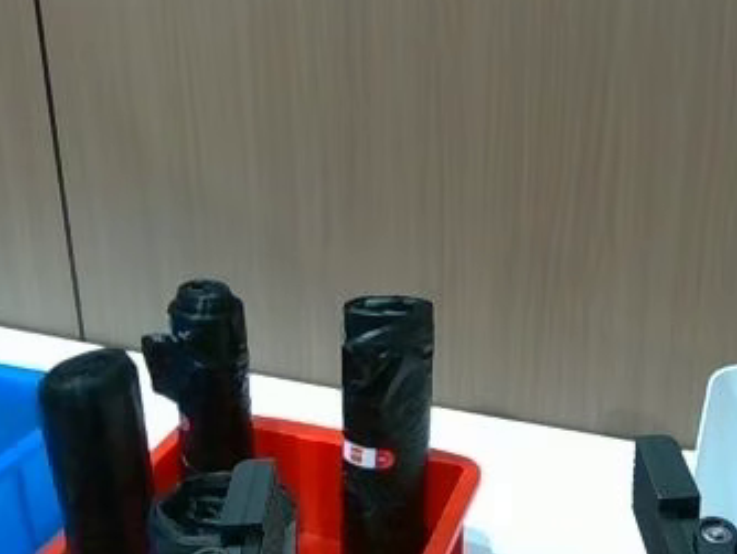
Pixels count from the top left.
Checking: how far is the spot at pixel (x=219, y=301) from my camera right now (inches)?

18.1

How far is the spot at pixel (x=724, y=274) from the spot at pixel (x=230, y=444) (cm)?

32.4

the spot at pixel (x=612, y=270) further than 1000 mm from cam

no

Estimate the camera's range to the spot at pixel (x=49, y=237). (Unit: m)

0.749

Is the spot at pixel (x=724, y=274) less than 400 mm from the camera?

no

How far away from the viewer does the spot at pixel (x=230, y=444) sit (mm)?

482

